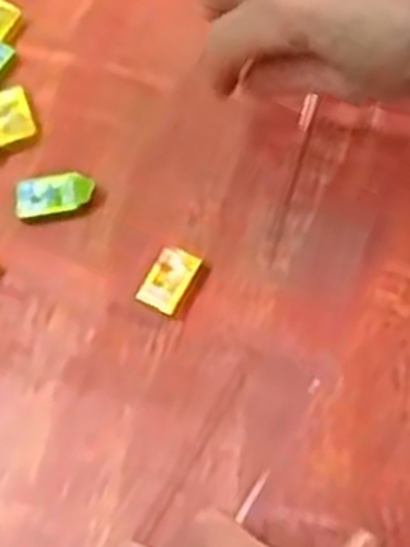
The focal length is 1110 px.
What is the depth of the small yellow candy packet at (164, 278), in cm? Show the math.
Endpoints: (185, 250), (152, 309)
Physical size ≈ 2.6 cm
Size in pixels = √((185 - 152)² + (309 - 250)²) = 68 px
Distance from the camera = focal length · physical size / size in pixels = 1110 · 2.6 / 68 = 42.4 cm
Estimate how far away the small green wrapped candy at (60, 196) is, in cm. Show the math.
Endpoints: (14, 202), (95, 189)
Physical size ≈ 3.3 cm
Size in pixels = √((95 - 14)² + (202 - 189)²) = 82 px
Distance from the camera = focal length · physical size / size in pixels = 1110 · 3.3 / 82 = 44.7 cm
